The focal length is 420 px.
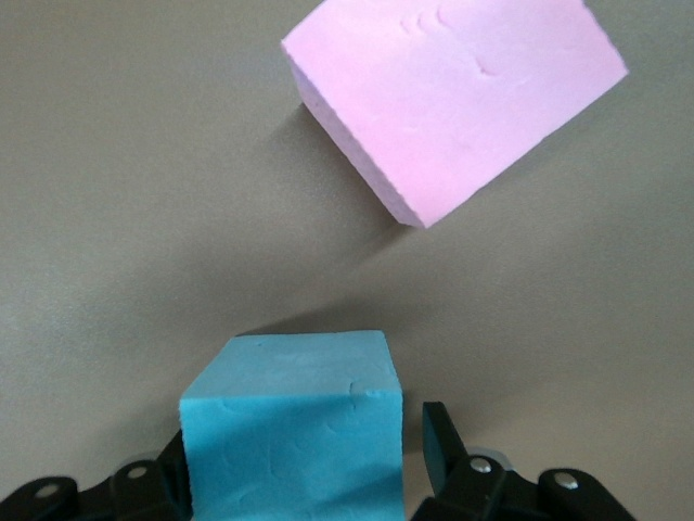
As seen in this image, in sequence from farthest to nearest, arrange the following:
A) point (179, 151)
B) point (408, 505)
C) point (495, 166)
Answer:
point (408, 505) → point (179, 151) → point (495, 166)

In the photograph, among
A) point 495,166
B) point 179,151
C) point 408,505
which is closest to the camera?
point 495,166

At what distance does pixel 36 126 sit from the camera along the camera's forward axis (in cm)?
15.8

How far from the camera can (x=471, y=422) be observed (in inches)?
6.87

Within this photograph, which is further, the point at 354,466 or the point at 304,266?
the point at 304,266

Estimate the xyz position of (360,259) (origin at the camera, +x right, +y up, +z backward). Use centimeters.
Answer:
(0.4, 0.1, -16.5)

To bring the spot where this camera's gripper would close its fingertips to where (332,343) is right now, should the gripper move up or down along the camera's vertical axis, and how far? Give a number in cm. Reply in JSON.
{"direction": "up", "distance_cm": 3.0}

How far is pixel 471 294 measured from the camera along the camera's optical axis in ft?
0.549

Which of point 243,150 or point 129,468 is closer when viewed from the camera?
point 129,468

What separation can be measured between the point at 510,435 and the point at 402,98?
5.73 inches

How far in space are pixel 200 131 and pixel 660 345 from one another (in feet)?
0.664

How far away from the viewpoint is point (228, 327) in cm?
16.9

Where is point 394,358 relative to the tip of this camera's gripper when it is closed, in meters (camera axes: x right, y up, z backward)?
(0.029, 0.021, -0.007)

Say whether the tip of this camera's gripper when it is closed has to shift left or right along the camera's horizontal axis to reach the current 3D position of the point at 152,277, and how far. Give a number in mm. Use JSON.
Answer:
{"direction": "left", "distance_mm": 68}

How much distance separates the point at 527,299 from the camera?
0.167 meters

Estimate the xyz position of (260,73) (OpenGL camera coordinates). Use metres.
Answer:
(-0.033, 0.071, -0.156)

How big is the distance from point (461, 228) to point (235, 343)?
9.9 cm

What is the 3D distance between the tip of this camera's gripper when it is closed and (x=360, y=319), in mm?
40

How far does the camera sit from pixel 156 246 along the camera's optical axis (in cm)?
16.4

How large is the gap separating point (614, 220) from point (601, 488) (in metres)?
0.105

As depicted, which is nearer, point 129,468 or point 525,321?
point 129,468

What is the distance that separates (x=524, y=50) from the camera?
0.099m

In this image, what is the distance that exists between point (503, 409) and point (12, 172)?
21.7cm

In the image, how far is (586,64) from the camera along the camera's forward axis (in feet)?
0.326

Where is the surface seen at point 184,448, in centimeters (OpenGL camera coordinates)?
(-4.6, -5.2, -11.7)

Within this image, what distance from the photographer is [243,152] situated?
160mm

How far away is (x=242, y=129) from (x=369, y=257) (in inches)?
2.71
